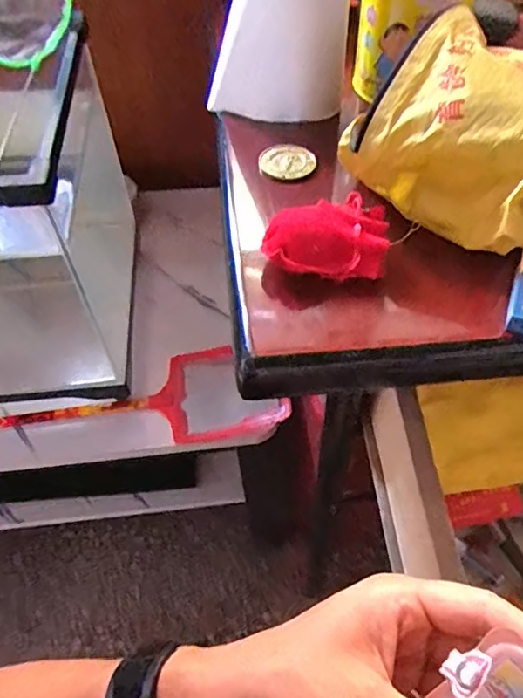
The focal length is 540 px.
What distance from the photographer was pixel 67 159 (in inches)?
24.39

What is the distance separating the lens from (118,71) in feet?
3.329

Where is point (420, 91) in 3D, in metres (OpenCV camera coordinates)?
(0.099, -0.157, 0.338)

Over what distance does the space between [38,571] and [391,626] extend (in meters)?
0.975

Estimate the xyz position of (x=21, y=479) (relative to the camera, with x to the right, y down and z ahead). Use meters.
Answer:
(-0.395, 0.219, 0.919)

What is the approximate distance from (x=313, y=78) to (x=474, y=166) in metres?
0.188

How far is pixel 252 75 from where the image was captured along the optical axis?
442 millimetres

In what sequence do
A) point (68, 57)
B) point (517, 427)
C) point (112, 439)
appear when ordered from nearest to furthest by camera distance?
point (517, 427) → point (68, 57) → point (112, 439)

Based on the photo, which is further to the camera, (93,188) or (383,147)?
(93,188)

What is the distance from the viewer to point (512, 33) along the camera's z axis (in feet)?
1.801

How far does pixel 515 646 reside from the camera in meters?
0.199

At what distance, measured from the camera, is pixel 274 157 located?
1.407 feet

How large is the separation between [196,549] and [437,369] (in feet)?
2.756

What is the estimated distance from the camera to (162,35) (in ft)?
3.300

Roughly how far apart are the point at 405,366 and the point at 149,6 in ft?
2.966

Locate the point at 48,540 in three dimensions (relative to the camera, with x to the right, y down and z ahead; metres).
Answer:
(-0.400, 0.365, 1.033)

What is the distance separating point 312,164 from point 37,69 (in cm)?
35.1

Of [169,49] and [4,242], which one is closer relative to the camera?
[4,242]

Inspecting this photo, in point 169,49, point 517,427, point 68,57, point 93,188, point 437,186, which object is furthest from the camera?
point 169,49

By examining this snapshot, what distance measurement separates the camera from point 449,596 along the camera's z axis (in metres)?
0.230

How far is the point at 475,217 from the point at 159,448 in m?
0.457

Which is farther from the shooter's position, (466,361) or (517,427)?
(517,427)

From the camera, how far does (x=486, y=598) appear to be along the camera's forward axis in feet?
0.748
